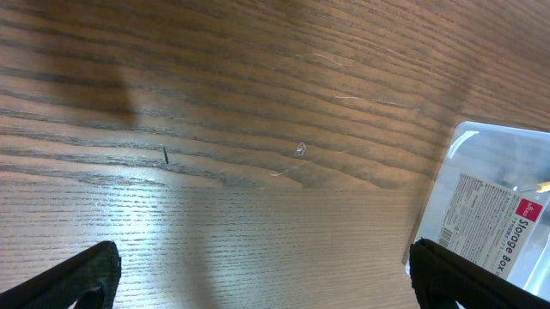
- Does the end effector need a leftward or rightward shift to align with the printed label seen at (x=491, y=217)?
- From what I can see, right.
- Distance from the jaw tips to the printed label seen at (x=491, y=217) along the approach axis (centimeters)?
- 9.6 cm in the pointing direction.
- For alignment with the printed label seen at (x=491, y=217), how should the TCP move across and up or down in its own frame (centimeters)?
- It's 16.4 cm right and 6.2 cm down in the gripper's frame.
